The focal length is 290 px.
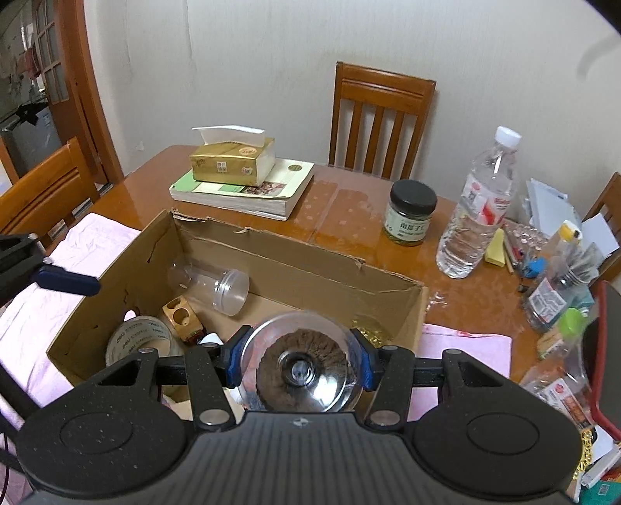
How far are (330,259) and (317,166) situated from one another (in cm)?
36.6

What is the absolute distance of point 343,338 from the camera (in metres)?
0.11

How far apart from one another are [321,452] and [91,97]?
7.289ft

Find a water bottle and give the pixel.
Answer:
(479, 210)

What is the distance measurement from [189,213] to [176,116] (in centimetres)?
130.8

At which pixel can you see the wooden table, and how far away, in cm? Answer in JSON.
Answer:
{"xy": [349, 218], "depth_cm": 46.9}

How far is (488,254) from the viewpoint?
0.40 m

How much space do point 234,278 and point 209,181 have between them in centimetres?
26.2

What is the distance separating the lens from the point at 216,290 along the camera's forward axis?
1.018 ft

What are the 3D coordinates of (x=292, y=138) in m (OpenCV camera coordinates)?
(-0.035, -0.598, 1.258)

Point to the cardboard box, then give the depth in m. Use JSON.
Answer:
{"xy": [295, 268], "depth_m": 0.300}

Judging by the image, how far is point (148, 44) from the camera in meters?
1.07

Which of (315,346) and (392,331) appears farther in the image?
(392,331)

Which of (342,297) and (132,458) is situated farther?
(342,297)

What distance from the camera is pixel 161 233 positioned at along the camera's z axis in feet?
1.02

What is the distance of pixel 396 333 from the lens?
11.72 inches

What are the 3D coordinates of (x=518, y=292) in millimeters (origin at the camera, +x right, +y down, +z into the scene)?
(346, 41, 363)

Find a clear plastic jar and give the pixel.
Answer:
[299, 365]

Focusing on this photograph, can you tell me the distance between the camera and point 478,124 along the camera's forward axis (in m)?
0.86

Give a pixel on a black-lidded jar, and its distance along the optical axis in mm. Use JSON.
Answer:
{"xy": [411, 214], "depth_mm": 380}

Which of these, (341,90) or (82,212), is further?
(341,90)

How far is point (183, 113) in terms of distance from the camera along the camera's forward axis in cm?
136.6
